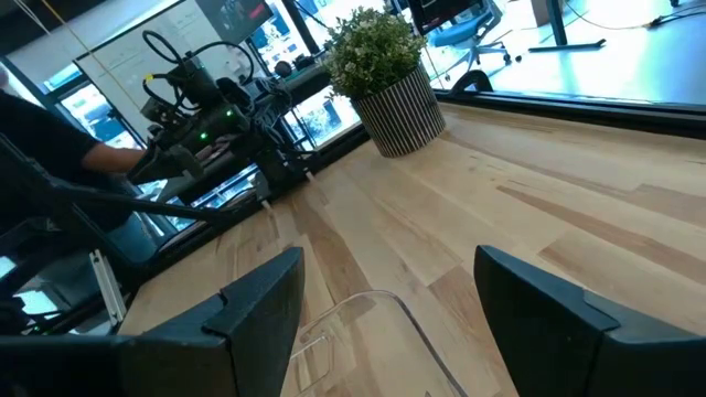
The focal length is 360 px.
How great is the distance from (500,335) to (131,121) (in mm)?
3465

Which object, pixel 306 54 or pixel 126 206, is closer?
pixel 126 206

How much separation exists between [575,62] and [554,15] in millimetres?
681

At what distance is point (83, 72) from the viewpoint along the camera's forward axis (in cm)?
272.2

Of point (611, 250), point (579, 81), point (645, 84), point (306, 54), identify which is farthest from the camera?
point (579, 81)

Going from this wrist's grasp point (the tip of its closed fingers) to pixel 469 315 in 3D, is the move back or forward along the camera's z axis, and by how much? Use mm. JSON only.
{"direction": "forward", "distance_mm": 179}

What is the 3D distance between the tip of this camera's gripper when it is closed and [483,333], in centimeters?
19.8

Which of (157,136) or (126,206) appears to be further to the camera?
(126,206)

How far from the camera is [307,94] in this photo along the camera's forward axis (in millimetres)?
1107

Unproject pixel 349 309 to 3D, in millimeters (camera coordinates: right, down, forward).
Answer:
(-11, 112, 364)

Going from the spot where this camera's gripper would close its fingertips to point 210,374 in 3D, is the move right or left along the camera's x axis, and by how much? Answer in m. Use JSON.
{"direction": "left", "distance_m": 0.032}

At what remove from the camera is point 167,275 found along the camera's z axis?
69.8cm

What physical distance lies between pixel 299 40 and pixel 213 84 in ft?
3.495

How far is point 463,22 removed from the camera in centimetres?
347.7

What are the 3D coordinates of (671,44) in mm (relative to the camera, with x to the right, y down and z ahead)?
(2039, -1019, 2311)

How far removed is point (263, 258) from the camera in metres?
0.553

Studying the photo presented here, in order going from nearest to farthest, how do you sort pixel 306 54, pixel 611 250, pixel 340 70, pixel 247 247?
pixel 611 250 < pixel 340 70 < pixel 247 247 < pixel 306 54

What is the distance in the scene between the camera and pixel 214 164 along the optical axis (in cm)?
106.8

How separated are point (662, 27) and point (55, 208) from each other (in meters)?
3.596

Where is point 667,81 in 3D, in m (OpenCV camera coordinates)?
(1.751, -0.677, 2.003)

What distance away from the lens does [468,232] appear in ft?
1.215

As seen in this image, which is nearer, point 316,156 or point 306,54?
point 316,156

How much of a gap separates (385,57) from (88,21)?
329.5cm

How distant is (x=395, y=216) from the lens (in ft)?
1.520

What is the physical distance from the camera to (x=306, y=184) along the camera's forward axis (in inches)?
29.01

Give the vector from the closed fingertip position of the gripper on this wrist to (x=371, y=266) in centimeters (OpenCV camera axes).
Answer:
(0.3, 5.6, 29.4)

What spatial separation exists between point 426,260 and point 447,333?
0.094 m
